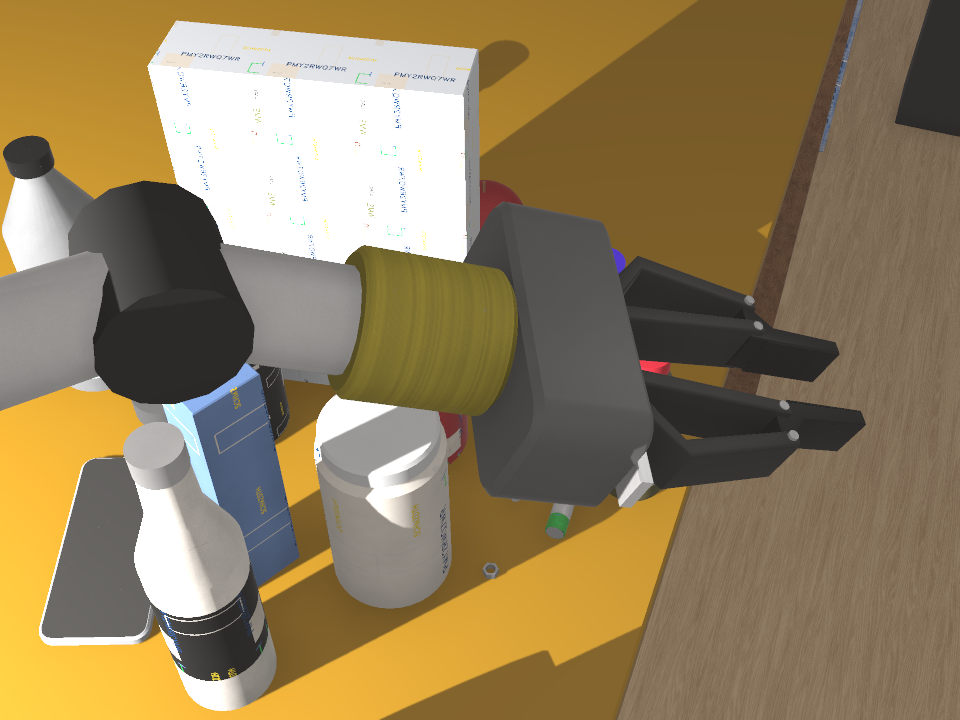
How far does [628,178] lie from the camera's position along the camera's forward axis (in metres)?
1.083

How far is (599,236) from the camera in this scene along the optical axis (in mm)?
494

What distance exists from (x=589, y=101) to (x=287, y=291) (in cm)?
79.3

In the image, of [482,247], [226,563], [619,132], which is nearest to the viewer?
[482,247]

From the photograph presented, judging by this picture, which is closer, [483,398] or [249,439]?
[483,398]

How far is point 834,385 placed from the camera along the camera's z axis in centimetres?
213.5

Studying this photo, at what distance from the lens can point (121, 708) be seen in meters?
0.739

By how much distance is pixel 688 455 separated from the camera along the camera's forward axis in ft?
1.515

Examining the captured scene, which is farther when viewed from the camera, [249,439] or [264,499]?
[264,499]

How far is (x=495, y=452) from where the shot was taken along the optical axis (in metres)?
0.455

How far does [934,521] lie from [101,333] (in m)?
1.794

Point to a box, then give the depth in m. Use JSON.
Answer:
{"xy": [241, 466], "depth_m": 0.708}

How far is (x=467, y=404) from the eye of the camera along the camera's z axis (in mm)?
456

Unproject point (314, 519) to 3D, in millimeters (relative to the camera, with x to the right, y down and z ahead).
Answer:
(-117, 113, 834)

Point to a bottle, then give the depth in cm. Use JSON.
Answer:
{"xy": [198, 576], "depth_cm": 63.2}

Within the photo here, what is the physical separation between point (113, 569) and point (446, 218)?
326 millimetres

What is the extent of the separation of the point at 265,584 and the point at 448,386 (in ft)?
1.322

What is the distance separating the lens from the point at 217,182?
779 millimetres

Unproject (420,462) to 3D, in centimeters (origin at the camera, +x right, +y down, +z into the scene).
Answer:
(-3.4, 5.9, 68.4)
